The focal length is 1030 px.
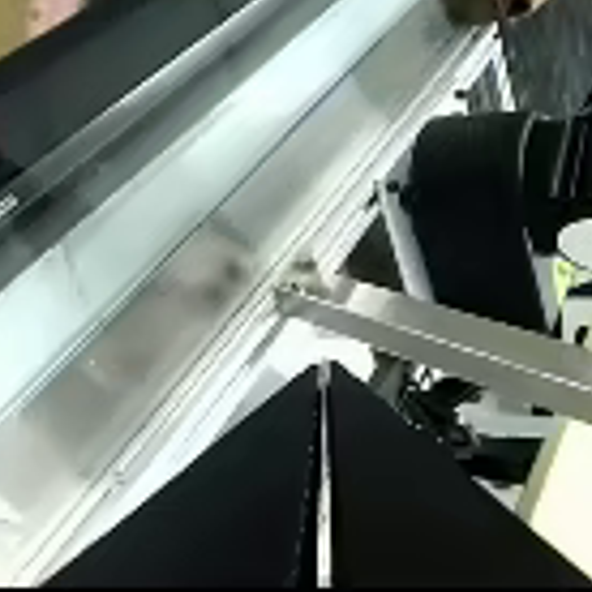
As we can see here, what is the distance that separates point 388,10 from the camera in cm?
63.6

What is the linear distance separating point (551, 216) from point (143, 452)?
0.913 ft

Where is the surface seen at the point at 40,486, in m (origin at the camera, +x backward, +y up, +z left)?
(-0.390, -0.071, 0.095)

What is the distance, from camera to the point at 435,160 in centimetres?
61.1

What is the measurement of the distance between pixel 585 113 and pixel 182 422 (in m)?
0.31

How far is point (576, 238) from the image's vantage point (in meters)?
0.58

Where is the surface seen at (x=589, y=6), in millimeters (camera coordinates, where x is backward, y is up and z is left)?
(-1055, 303, -307)

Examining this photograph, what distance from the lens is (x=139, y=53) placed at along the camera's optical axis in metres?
0.44

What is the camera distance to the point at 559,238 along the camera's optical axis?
0.59 meters

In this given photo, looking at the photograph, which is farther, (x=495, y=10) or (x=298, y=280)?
(x=495, y=10)

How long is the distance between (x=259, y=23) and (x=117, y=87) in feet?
0.38

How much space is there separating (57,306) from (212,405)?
97 millimetres

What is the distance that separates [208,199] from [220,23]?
8.6cm

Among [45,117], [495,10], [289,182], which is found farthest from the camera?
[495,10]

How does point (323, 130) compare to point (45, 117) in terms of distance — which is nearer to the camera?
point (45, 117)

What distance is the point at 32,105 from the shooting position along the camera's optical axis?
38.6cm

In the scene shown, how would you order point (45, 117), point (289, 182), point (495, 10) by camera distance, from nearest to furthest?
point (45, 117), point (289, 182), point (495, 10)

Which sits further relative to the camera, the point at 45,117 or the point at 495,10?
the point at 495,10

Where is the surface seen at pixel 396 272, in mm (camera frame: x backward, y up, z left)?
(-614, 14, -60)

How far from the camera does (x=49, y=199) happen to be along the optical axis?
0.39 m

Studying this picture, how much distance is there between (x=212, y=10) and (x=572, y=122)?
233 millimetres

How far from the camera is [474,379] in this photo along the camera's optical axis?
431 millimetres

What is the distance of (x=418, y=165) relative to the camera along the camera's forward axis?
2.016ft
